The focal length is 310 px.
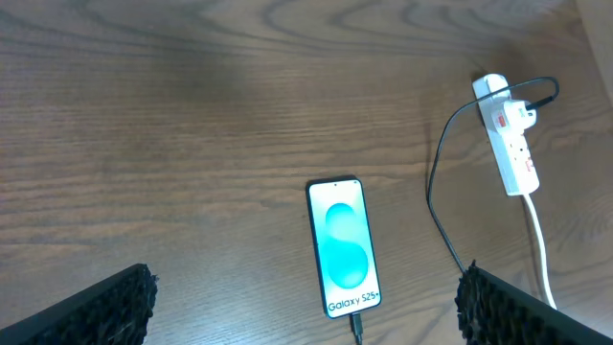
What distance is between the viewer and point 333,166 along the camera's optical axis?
15.76 inches

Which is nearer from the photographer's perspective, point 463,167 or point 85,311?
point 85,311

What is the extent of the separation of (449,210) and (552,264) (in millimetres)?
237

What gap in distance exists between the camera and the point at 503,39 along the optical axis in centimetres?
59.9

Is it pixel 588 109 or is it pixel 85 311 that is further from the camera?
pixel 588 109

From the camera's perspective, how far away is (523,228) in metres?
0.514

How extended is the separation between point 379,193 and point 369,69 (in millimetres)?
182

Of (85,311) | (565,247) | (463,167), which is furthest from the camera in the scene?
(565,247)

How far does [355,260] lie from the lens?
376 millimetres

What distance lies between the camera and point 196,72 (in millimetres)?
355

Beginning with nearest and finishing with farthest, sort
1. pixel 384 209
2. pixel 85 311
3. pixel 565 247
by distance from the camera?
pixel 85 311 → pixel 384 209 → pixel 565 247

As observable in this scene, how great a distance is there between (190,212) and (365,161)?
0.229 metres

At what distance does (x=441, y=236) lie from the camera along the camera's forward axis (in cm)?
44.5

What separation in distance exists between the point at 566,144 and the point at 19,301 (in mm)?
849

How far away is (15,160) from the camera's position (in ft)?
0.908

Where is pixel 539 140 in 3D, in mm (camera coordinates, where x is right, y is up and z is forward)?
(434, 61, 579)

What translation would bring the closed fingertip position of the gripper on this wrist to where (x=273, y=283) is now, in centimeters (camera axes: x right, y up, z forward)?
(-3.8, -8.8, 24.7)

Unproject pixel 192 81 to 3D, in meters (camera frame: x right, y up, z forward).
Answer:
(-0.132, 0.103, 0.351)

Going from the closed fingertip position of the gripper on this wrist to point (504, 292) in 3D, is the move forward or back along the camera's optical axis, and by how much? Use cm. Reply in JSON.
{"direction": "back", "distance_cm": 2.0}

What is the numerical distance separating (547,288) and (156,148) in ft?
1.990

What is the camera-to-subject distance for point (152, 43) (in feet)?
1.123

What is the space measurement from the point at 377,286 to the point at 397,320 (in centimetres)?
5.5

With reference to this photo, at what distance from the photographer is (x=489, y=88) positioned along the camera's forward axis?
0.511m

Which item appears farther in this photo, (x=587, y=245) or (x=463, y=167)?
(x=587, y=245)

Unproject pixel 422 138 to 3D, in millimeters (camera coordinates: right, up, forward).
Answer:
(172, 52, 468)

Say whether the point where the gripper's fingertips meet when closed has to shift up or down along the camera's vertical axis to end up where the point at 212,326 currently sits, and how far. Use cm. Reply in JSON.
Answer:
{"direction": "down", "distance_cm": 12.1}

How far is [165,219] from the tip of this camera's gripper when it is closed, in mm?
263
